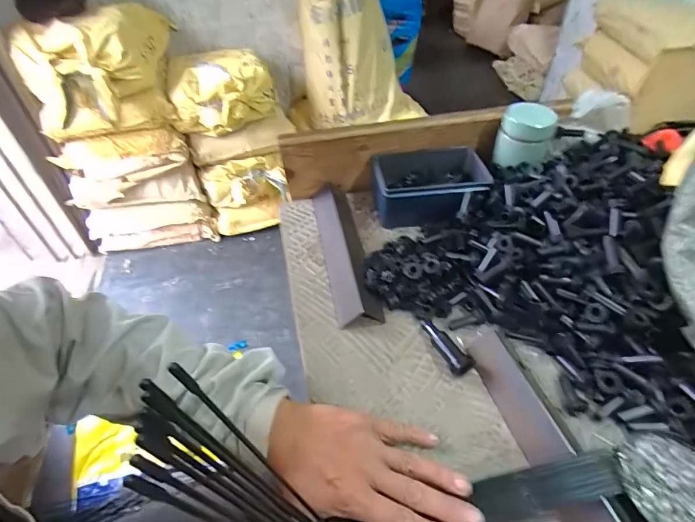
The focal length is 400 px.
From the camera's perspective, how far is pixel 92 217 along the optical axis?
1.716 m

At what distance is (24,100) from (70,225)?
495 mm

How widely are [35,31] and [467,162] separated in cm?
159.2

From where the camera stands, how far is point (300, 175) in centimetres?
57.6

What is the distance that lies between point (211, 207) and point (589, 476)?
5.744ft

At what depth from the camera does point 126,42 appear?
1658 mm

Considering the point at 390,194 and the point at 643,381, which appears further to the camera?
the point at 390,194

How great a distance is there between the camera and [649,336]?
37.7 centimetres

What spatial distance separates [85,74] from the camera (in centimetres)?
140.0

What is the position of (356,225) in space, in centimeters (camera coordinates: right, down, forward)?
(1.3, -5.0, 55.6)

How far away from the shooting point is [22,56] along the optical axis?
1339 millimetres

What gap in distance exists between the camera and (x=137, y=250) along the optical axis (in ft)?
6.058

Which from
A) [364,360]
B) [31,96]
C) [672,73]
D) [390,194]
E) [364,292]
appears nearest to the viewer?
[364,360]

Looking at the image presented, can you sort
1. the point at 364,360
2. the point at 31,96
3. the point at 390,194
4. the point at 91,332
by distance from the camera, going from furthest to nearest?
the point at 31,96, the point at 390,194, the point at 364,360, the point at 91,332

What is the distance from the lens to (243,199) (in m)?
1.777

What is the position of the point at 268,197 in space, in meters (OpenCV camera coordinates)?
(-0.359, -0.286, 1.798)

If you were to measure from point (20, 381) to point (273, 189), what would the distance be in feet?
5.144

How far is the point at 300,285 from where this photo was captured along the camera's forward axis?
0.473 meters

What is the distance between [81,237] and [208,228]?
1.708 ft

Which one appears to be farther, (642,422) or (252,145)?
(252,145)

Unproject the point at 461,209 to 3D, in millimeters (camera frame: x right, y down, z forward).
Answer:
(148, -67, 516)

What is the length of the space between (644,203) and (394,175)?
1.015 ft

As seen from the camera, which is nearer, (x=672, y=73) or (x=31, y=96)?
(x=672, y=73)
